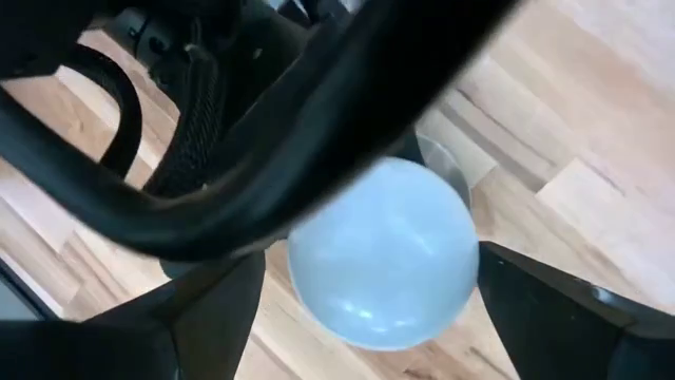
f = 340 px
(1) Figure out whether the globe located at (385, 253) or pixel (415, 350) is nearer the camera.
Solution: The globe located at (385, 253).
(2) What's the straight distance from pixel (415, 350) over to the globe located at (385, 253)?
Solution: ~16.4 cm.
(3) what depth is pixel (532, 269) at
Solution: ~8.2 cm.
(4) closest to cam between pixel (193, 320) and pixel (303, 354)?
Solution: Pixel (193, 320).
(5) Where along the depth axis is pixel (525, 77), counting from the camera?
Solution: ~19.9 cm.
(6) Pixel (102, 346) is it farther from camera than pixel (634, 83)?
Solution: Nope.
